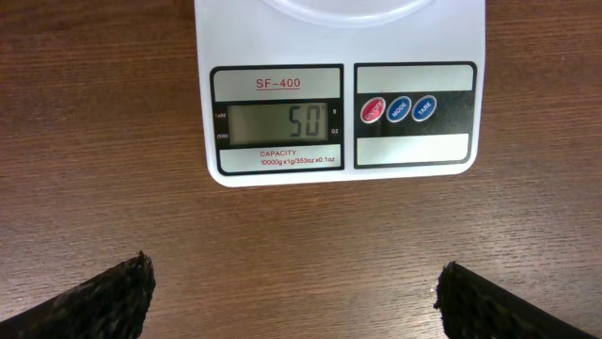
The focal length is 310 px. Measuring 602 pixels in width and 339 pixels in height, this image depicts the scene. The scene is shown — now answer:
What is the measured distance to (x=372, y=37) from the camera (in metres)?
0.157

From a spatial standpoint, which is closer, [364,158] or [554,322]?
[554,322]

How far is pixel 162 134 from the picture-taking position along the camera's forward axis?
0.567ft

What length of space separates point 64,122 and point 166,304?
11.8 cm

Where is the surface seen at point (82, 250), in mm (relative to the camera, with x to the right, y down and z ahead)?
(-125, 46, 173)

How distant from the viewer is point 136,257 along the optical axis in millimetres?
176

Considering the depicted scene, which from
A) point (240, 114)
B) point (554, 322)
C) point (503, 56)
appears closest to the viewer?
point (554, 322)

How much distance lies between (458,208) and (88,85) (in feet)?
0.756

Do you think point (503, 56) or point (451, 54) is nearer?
point (451, 54)

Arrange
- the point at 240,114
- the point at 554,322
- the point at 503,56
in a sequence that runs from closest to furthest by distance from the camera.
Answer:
the point at 554,322
the point at 240,114
the point at 503,56

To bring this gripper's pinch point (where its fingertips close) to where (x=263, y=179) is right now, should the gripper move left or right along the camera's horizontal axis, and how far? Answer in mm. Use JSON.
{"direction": "left", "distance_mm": 19}

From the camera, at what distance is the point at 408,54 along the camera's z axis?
16.1 centimetres

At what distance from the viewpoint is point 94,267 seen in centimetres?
17.4

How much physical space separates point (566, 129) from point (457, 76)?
9.6cm

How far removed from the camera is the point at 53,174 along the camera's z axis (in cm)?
16.8

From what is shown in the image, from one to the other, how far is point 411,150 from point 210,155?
0.110 metres

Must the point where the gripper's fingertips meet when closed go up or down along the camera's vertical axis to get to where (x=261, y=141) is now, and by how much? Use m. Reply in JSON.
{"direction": "up", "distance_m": 0.049}

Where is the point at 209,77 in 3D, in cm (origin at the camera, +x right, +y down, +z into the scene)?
(-4.6, -4.6, 15.3)

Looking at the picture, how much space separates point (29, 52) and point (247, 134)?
12.7cm

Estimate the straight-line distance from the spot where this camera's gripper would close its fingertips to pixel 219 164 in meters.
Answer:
0.086

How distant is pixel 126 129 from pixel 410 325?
21.0 centimetres

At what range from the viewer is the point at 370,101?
163 millimetres

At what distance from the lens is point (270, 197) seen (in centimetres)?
18.1

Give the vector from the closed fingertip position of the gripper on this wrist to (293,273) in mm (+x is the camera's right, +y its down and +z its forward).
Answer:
(-4, 29, 90)

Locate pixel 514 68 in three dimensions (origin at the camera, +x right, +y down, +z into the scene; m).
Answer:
(0.134, -0.064, 0.190)

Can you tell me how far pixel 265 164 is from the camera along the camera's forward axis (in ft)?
0.538
